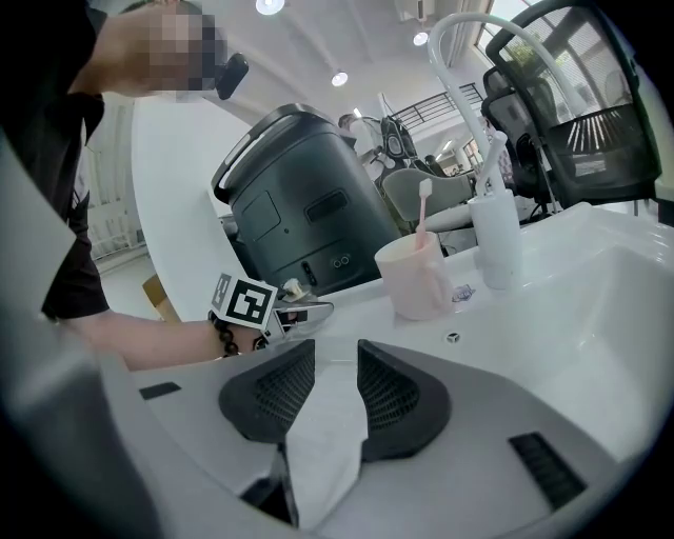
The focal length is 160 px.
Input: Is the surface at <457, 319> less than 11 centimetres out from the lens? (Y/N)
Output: N
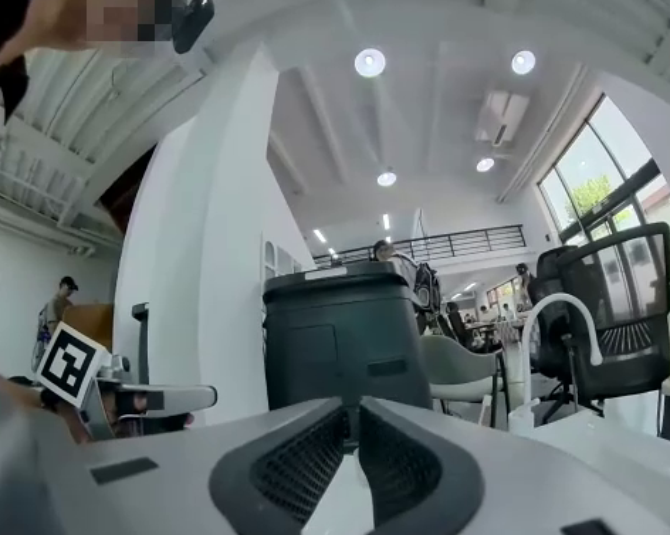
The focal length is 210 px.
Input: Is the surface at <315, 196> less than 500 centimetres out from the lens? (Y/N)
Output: N
